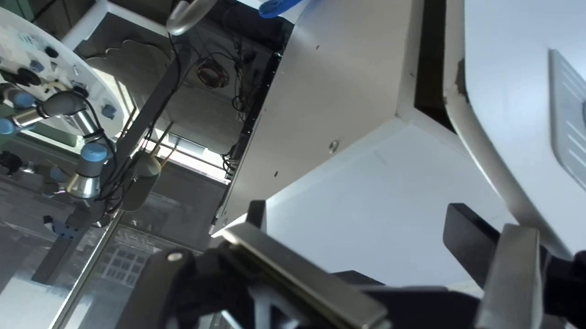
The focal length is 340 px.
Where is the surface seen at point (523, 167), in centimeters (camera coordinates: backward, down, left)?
(-12.5, 0.0, -8.6)

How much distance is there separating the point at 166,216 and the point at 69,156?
1083 millimetres

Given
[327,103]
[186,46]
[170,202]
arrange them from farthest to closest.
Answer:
1. [170,202]
2. [186,46]
3. [327,103]

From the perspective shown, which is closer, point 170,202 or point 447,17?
point 447,17

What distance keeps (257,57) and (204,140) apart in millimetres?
1166

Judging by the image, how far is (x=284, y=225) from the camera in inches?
10.48

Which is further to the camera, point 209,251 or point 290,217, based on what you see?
point 290,217

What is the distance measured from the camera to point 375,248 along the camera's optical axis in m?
0.269

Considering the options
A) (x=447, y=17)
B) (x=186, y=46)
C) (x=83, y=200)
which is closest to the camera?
(x=447, y=17)

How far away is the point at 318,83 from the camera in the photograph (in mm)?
276

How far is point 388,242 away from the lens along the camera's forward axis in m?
0.253

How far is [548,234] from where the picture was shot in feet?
0.405

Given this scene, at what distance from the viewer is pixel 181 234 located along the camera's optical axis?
11.883ft

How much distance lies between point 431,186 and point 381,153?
0.039 m

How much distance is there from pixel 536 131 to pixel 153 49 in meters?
2.643

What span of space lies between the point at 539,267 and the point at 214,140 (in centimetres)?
290.0

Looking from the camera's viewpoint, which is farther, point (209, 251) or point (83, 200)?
point (83, 200)

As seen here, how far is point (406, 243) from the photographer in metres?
0.249

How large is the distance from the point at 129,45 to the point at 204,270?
9.012ft

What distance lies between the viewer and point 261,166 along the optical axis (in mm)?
315

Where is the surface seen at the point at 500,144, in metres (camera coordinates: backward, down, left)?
(-0.121, -0.008, -0.074)

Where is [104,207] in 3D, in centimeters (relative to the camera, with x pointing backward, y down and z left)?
(-156.5, 19.2, 88.8)

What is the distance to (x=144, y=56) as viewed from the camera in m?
2.470
